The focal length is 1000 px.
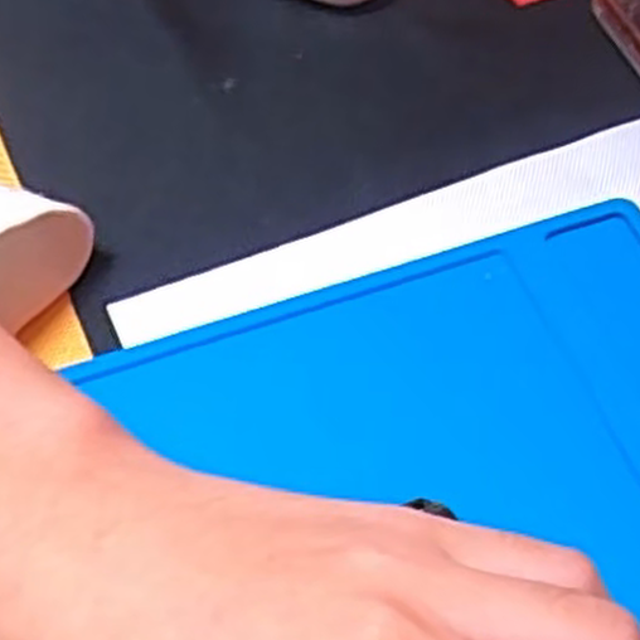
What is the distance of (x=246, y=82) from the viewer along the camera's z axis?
13.09 inches

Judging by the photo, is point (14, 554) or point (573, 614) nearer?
point (573, 614)

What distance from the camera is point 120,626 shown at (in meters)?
0.172

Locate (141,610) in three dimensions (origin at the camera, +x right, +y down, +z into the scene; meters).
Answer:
(-0.030, 0.049, 0.172)

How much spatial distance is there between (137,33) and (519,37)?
130 millimetres

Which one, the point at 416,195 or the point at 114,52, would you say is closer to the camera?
the point at 416,195

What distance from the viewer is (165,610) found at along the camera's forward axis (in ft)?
0.556

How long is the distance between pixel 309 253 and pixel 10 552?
0.129 meters

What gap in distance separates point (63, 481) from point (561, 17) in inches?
9.46

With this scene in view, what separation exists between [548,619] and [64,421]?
105 mm

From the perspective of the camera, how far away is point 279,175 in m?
0.300

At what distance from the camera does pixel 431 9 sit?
1.155ft

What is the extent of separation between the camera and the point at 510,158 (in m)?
0.298

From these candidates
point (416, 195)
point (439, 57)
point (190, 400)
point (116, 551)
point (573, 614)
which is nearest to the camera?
point (573, 614)

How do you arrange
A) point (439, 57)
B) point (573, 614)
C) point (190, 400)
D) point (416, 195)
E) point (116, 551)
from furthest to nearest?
point (439, 57), point (416, 195), point (190, 400), point (116, 551), point (573, 614)

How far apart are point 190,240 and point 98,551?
0.121 metres

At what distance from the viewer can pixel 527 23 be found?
34.6cm

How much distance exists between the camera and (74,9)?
1.228ft

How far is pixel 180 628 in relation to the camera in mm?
166

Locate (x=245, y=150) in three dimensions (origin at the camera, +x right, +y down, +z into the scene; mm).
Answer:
(-21, -50, 310)

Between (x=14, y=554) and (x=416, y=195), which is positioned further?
(x=416, y=195)

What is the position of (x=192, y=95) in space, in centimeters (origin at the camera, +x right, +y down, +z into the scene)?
(-3.9, -7.0, 33.1)
